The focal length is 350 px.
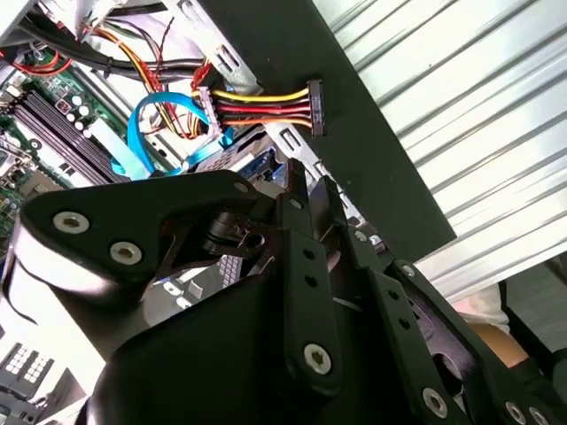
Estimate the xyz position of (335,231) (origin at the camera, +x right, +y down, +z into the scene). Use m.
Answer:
(0.019, 0.008, 0.129)

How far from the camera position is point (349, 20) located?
29.6 cm

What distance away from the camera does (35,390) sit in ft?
1.214

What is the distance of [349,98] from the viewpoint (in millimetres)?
157

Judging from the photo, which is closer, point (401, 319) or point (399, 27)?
point (401, 319)

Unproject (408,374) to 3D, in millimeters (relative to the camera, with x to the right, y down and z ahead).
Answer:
(26, 33, 70)

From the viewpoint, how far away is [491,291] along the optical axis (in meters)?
0.746

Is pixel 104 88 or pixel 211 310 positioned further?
pixel 104 88

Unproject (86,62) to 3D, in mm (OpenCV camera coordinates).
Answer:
(-139, -105, 246)

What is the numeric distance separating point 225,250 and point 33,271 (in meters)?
0.051

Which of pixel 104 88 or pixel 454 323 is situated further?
pixel 104 88

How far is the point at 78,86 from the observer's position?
0.998 ft

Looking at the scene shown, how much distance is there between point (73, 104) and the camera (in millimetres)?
310

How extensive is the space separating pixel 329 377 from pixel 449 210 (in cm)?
38.1

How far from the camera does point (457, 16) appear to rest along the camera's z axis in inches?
11.60

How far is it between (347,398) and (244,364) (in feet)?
0.070

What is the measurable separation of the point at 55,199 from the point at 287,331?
0.054 m

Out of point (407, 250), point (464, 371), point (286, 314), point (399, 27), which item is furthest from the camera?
point (399, 27)

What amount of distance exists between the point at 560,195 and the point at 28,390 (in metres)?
0.611

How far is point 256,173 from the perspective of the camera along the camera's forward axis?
0.202 m

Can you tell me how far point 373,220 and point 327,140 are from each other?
0.054 metres

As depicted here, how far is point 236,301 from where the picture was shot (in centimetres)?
7.8

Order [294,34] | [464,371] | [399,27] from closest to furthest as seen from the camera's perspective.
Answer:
[464,371] < [294,34] < [399,27]
